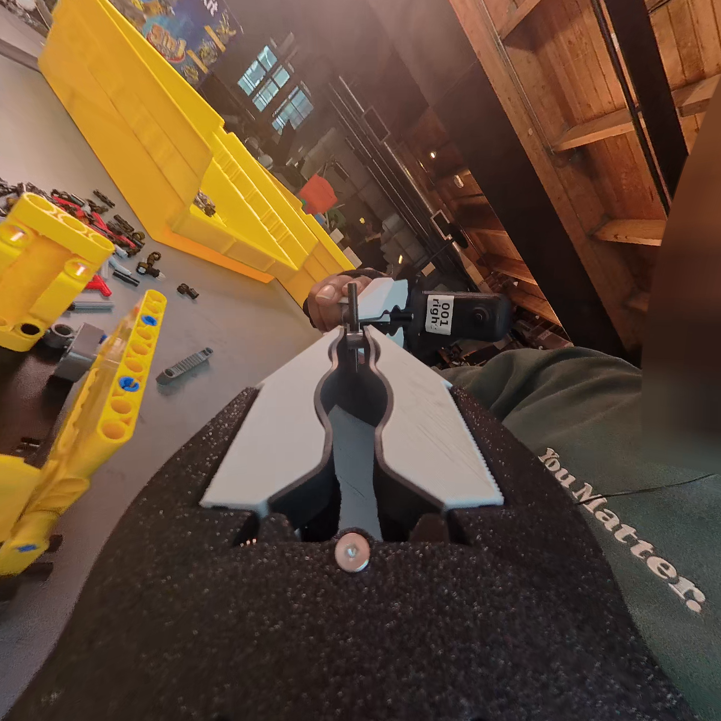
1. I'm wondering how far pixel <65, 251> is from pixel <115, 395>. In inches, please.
Around 2.4 in, point to point.
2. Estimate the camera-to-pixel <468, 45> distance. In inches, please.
Around 124.3 in.
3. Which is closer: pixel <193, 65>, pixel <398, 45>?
Pixel <193, 65> sits closer.
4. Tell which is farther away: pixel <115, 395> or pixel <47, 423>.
Pixel <47, 423> lies farther out.
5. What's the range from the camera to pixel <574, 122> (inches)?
Around 128.6 in.
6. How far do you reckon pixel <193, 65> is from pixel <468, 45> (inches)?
Roughly 160.3 in in a straight line.
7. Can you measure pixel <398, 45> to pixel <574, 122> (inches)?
Around 83.0 in, point to point.
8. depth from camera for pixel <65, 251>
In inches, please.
Approximately 4.0 in.
